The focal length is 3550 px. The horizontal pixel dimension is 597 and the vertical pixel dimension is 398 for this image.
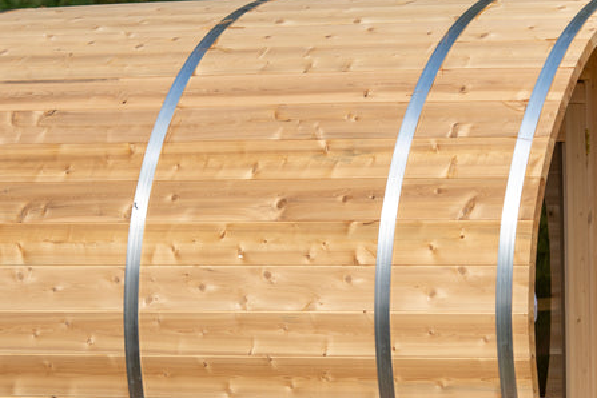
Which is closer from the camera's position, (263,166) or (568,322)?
(263,166)

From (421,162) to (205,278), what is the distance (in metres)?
0.91

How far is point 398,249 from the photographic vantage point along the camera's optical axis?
38.9 feet

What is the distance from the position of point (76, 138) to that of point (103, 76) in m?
0.44

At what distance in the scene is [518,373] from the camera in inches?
453

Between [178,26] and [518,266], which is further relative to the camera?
[178,26]

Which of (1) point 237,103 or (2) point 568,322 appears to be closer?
(1) point 237,103

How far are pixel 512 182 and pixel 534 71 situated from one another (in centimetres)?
63

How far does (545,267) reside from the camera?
1514 centimetres

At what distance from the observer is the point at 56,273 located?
41.9 feet

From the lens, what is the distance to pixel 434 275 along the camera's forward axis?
11728 millimetres

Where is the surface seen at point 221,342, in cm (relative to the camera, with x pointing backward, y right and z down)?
(-1233, -27, 50)

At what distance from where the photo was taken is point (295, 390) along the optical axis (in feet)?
40.0

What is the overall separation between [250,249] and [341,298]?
463mm

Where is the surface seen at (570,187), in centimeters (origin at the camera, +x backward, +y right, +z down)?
(-1529, 118, -5)

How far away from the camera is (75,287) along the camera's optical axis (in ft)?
41.7

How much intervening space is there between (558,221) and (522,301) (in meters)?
3.72

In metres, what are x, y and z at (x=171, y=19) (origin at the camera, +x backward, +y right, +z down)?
(-14.09, -0.50, -0.71)

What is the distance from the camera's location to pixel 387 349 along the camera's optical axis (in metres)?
11.8

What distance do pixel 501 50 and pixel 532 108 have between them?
58 cm

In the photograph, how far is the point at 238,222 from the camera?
12.4 metres
